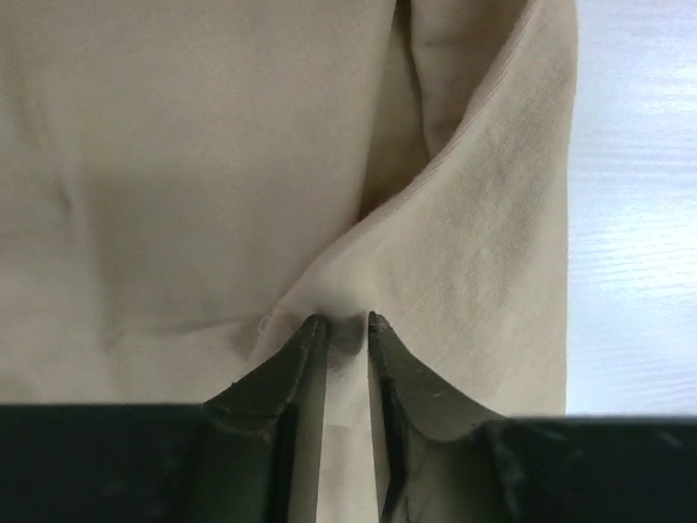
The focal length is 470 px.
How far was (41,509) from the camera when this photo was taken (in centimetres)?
3.0

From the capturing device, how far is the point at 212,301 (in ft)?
0.492

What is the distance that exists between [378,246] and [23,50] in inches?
4.15

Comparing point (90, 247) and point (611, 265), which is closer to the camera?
point (90, 247)

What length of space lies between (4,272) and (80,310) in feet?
0.077

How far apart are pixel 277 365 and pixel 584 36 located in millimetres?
129

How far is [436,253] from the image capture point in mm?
148

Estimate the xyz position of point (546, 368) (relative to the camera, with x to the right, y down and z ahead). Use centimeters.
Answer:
(7.5, 4.1, 17.7)

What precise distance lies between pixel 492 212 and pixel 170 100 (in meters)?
0.098

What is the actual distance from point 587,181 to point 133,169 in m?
0.144

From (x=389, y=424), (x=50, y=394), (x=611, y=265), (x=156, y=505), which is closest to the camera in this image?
(x=156, y=505)

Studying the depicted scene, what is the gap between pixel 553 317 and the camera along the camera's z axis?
0.167m

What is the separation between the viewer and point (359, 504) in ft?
0.643

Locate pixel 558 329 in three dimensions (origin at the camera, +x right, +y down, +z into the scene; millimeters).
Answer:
(76, 25, 170)

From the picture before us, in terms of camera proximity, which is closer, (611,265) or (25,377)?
(25,377)

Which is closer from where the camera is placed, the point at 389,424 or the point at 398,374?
the point at 389,424

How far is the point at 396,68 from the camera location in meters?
0.133

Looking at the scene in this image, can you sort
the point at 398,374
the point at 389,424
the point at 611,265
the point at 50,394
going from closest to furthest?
1. the point at 389,424
2. the point at 398,374
3. the point at 50,394
4. the point at 611,265

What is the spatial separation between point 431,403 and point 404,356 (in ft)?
0.089

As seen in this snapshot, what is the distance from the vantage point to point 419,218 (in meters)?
0.141

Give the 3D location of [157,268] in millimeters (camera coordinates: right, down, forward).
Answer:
(-59, 2, 143)

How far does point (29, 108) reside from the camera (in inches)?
4.75

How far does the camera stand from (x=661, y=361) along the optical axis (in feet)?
0.659
